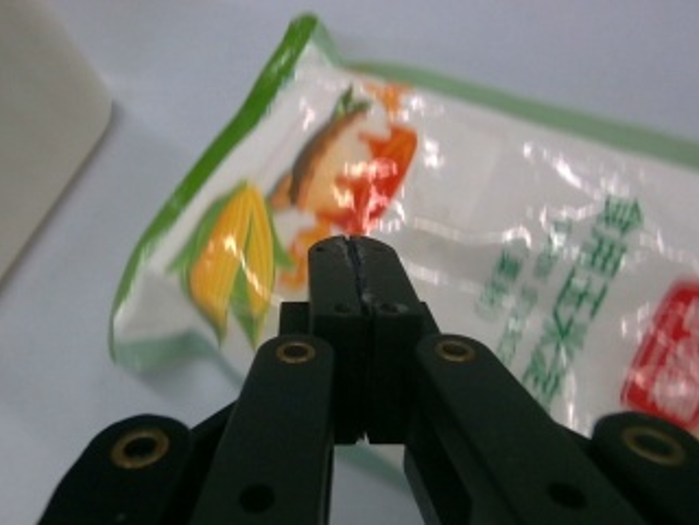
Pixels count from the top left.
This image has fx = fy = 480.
<question>What depth would a depth sensor at the camera report for the bag at (538, 250)?
(1) 3.3 centimeters (2) 15.3 centimeters (3) 33.1 centimeters (4) 7.1 centimeters</question>
<answer>2</answer>
<question>what is distance of the point at (354, 381) to the camera
(1) 11.8 centimeters (2) 8.1 centimeters</question>
<answer>2</answer>
<question>From where this photo was taken, how far away is the point at (232, 346)?
(1) 34.6 centimeters (2) 15.7 centimeters (3) 23.3 centimeters (4) 10.6 centimeters</question>
<answer>2</answer>
<question>What's the range from the camera to the point at (520, 217)?
(1) 2.0 centimeters (2) 4.0 centimeters (3) 15.7 centimeters (4) 8.0 centimeters</question>
<answer>3</answer>
<question>Relative to the camera, is the point at (77, 108) farther off than the point at (365, 189)?
(1) No (2) Yes</question>
<answer>2</answer>
<question>From where this photo was taken, how far away is the point at (413, 232)?
(1) 26.3 centimeters (2) 15.9 centimeters</question>
<answer>2</answer>
